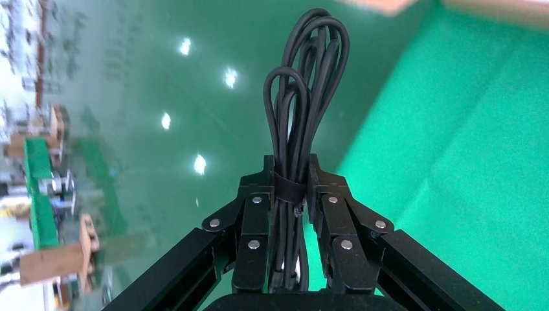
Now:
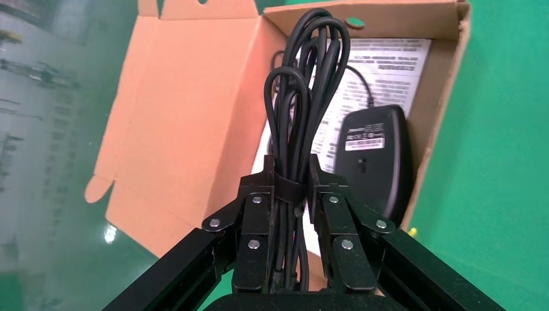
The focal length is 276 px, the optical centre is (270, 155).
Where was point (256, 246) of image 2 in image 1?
on the gripper
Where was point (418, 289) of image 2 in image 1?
on the gripper
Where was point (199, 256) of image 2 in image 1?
on the gripper
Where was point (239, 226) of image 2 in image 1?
on the gripper
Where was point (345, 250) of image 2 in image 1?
on the gripper
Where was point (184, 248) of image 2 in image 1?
on the gripper
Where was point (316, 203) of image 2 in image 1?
on the gripper
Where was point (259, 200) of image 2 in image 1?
on the gripper
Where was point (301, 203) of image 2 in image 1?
on the gripper
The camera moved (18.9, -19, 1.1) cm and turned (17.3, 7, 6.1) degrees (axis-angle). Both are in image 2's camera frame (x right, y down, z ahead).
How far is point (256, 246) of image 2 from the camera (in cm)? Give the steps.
In image 1: it moves with the camera, so can't triangulate
Depth ≈ 9.0 cm
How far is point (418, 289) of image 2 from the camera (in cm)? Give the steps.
In image 1: it moves with the camera, so can't triangulate
Depth ≈ 8.7 cm
